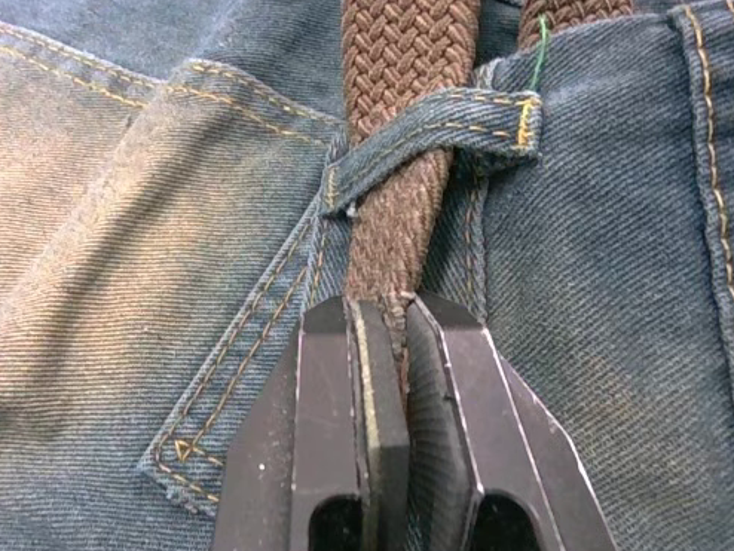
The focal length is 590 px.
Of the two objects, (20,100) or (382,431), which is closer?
(382,431)

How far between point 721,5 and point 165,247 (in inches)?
4.27

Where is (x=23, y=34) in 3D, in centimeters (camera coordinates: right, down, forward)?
(-8.9, -6.3, 14.9)

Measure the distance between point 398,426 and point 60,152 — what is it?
112 millimetres

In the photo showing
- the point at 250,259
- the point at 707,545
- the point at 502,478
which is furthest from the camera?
the point at 250,259

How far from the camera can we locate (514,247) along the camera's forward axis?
0.103m

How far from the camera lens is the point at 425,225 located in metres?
0.098

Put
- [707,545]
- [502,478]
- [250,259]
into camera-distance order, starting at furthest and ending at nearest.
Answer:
1. [250,259]
2. [707,545]
3. [502,478]

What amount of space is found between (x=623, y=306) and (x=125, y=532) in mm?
90

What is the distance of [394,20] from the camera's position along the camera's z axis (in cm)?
11.7

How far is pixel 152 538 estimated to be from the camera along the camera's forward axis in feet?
0.310

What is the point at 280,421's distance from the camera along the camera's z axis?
0.215ft

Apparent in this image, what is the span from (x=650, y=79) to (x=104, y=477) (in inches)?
4.57

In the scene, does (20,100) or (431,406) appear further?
(20,100)

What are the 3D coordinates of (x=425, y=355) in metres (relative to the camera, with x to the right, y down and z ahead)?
(0.008, 0.010, 0.076)

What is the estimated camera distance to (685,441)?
0.085m

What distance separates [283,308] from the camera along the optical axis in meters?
0.112

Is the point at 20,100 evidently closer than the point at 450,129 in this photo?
No

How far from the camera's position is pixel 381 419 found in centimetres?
6.6

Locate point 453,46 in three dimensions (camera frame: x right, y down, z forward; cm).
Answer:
(1.7, -4.4, 11.3)

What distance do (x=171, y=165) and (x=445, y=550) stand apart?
0.094 metres

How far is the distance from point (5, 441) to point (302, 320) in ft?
0.215

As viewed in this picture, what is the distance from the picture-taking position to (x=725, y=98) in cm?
9.4
